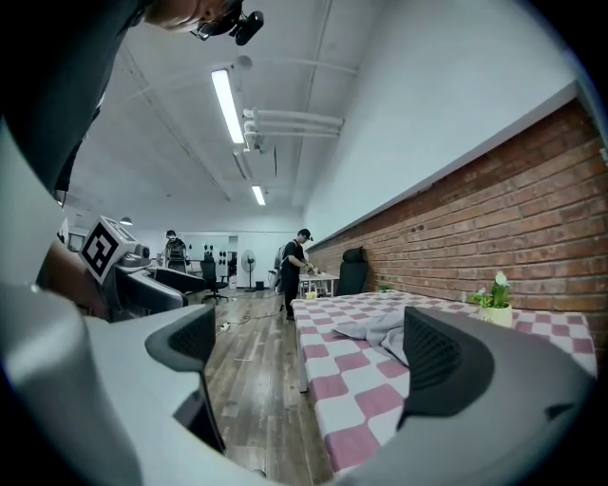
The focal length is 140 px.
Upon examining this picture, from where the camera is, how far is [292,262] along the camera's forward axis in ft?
7.20

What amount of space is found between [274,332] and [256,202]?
4418 mm

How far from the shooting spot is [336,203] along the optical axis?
1984 millimetres

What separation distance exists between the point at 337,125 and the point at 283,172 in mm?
1942

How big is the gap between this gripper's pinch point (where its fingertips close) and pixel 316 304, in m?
0.81

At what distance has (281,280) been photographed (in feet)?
7.65

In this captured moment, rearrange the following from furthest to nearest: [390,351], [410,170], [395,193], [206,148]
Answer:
[206,148], [395,193], [410,170], [390,351]

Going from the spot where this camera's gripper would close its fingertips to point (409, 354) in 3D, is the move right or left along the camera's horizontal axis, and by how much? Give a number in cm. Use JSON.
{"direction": "right", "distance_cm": 7.4}

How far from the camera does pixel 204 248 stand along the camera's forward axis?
456.2 centimetres

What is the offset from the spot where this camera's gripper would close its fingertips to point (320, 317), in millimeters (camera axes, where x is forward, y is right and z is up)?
(509, 73, -315)

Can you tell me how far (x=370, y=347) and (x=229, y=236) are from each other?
5.38m

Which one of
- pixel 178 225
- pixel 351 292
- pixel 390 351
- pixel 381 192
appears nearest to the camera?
pixel 390 351

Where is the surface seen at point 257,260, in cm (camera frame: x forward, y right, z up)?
(478.2, -167.9, -75.7)

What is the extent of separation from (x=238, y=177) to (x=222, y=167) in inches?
22.26

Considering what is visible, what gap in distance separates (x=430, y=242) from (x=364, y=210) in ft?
2.21

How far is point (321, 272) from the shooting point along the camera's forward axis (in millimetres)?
3072

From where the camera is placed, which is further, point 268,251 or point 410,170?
point 268,251

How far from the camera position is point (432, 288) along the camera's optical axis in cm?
68.1

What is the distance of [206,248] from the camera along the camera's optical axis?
457.1 centimetres

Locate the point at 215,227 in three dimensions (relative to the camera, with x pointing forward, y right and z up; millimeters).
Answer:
(4594, -3252, 407)

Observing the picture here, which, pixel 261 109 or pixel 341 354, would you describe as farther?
pixel 261 109

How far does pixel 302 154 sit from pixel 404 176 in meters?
2.42

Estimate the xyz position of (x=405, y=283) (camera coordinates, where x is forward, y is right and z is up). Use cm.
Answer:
(91.7, 73.4, -33.3)

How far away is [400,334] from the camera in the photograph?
0.33 meters

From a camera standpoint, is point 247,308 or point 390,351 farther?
point 247,308

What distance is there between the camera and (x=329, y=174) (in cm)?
227.7

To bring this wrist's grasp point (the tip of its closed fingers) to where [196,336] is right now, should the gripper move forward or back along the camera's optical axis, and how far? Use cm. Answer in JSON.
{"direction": "back", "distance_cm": 4.0}
